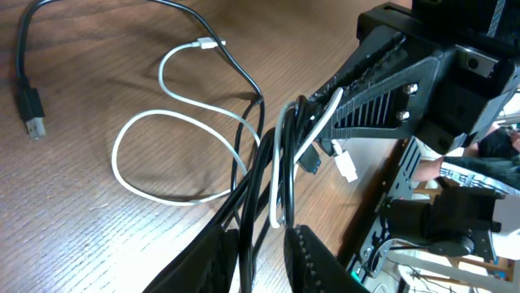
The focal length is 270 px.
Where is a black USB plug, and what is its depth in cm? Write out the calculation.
Location: (28, 97)
Edge pixels: (21, 78), (39, 137)
Apparent span = √((39 − 21)² + (137 − 78)²) = 62 px
Real span ≈ 4.2 cm
Distance from the camera = focal length × real span / apparent span = 270 × 4.2 / 62 = 18.3 cm
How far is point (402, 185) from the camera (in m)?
0.487
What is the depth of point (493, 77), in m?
0.136
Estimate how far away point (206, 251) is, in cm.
7.2
